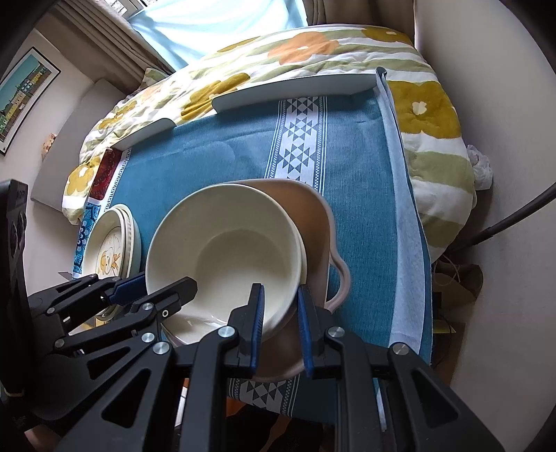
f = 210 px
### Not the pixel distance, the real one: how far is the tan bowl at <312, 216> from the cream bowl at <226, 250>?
0.076 meters

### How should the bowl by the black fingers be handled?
Grip it gently by the rim and keep it steady so that it doesn't slip or knock against the dishes beneath it.

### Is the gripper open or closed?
The gripper is partly open, with its fingers around the edge of a bowl.

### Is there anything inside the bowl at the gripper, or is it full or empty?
Empty

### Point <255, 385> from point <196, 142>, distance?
0.342 meters

